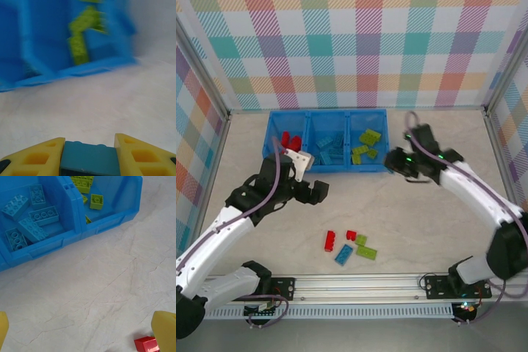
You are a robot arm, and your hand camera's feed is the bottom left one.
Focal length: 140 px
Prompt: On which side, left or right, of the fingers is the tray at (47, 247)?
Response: left

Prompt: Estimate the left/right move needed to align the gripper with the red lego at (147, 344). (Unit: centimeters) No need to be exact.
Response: 12 centimeters to the right

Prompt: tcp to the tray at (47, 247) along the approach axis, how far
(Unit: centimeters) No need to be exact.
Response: approximately 20 centimeters

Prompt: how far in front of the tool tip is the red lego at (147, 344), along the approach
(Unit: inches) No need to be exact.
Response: approximately 4 inches

